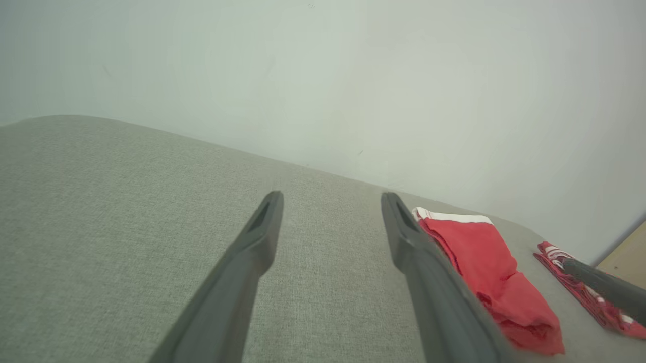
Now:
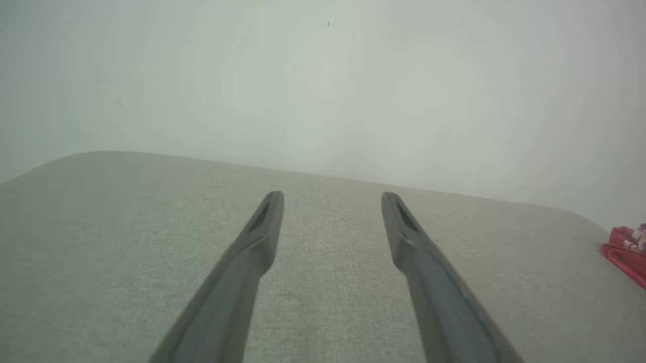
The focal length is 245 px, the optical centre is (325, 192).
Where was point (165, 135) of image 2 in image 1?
[147, 119]
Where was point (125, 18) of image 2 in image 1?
out of view
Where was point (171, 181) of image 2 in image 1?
[154, 163]
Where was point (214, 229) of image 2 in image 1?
[195, 210]
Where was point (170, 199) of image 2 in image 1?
[153, 180]
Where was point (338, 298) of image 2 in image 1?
[305, 276]
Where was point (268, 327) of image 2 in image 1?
hidden
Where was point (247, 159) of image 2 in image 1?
[228, 151]
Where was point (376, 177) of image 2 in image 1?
[351, 180]
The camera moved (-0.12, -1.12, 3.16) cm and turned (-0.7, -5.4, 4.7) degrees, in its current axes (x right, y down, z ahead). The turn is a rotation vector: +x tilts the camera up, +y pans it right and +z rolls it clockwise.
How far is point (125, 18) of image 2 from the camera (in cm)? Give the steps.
Same point in image 1: out of view, so can't triangulate
Depth: about 43.3 cm
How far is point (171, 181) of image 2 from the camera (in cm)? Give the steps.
Same point in image 1: (154, 163)
Lens distortion: small
Corrected for the turn = (154, 163) rotated by (0.7, 5.4, -4.7) degrees = (184, 174)
Parallax in x = 184 - 171 = 13 px
Pixels from centre = 184 - 325 = -141 px
Depth = (focal length * move right - pixels from centre * move ahead) / parallax = (245 * (-0.12) - (-141) * 3.16) / 13 = (-29.4 - (-445.56)) / 13 = 416.16 / 13 = 32.0 cm
